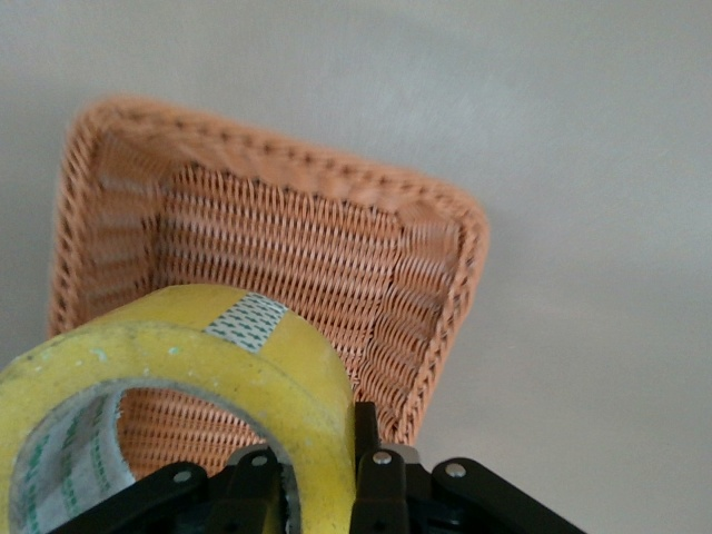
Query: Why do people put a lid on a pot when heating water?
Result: A lid keeps the heat in, so the water boils sooner.
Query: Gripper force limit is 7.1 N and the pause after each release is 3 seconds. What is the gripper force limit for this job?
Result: 7.1 N
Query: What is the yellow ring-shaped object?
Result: It is a roll of tape.
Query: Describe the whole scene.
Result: A black gripper is at the bottom of the view, with a roll of yellow tape at its jaws. Behind the tape is an orange-brown woven basket on a plain grey surface.
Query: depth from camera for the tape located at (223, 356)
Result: 10.6 cm
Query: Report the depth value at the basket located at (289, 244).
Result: 30.8 cm
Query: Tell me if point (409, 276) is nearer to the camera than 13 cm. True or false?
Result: False
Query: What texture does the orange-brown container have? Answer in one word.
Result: Woven
